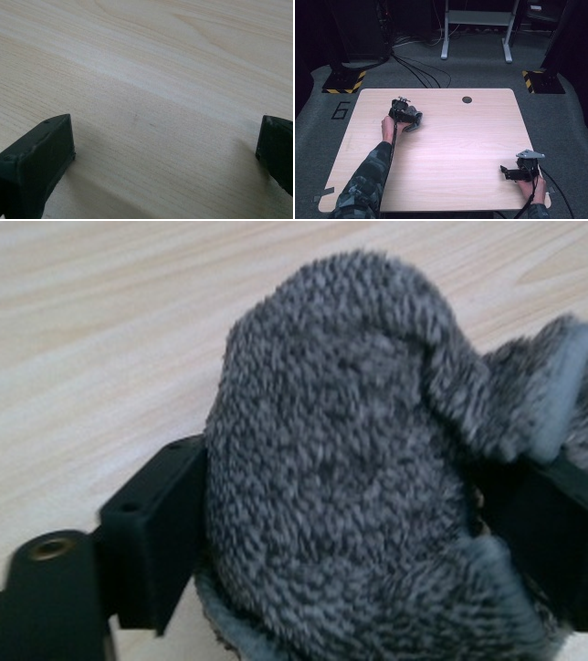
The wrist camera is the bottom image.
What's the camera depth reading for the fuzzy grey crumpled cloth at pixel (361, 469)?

about 81 millimeters

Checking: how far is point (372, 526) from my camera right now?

about 80 millimeters

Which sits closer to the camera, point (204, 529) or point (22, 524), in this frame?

point (204, 529)

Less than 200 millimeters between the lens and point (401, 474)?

yep

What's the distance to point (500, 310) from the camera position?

about 152 millimeters

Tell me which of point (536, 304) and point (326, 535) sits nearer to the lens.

point (326, 535)

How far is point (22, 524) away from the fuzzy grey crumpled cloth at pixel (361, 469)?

about 121 millimeters

